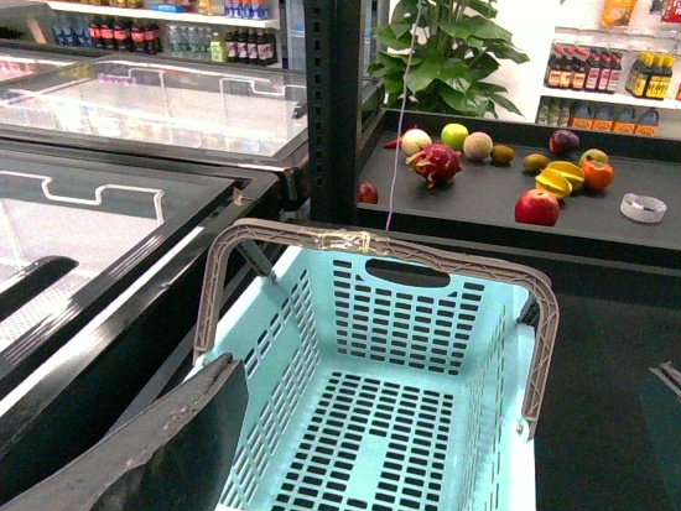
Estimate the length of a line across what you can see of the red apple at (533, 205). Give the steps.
Actual size ≈ 9.0 cm
Edges: (517, 204), (558, 209)
Size in the image = √((558 − 517)² + (209 − 204)²) = 41 px
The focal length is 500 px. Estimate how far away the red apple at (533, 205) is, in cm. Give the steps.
Depth = focal length × actual size ÷ size in the image = 500 × 9.0 ÷ 41 = 109.8 cm
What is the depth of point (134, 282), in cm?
62.3
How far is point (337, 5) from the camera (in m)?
0.746
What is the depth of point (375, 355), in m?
0.693
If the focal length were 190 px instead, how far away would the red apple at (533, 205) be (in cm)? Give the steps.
Depth = focal length × actual size ÷ size in the image = 190 × 9.0 ÷ 41 = 41.7 cm
